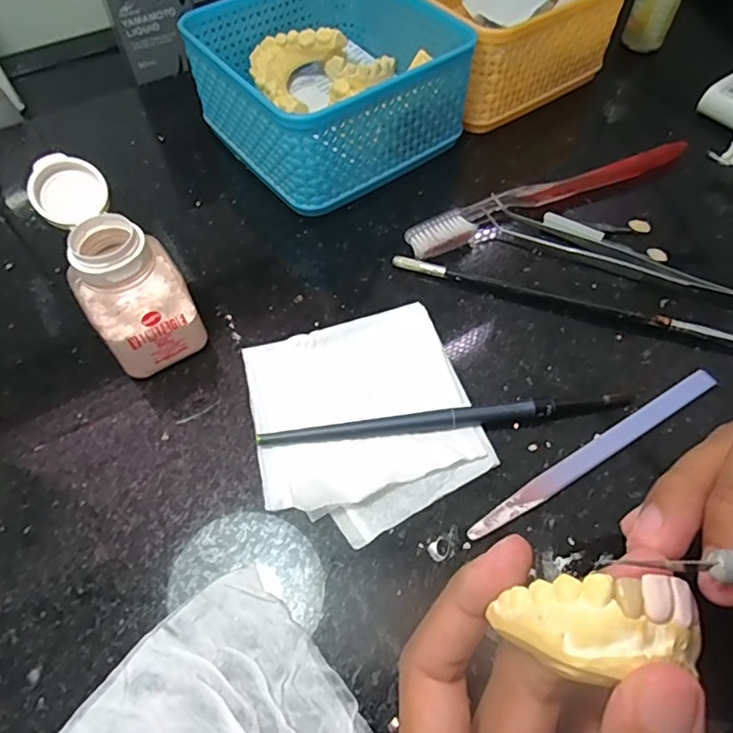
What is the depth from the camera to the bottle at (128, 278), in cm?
24.0
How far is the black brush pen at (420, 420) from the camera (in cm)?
23.6
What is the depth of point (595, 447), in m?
0.230
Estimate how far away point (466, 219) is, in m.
0.307
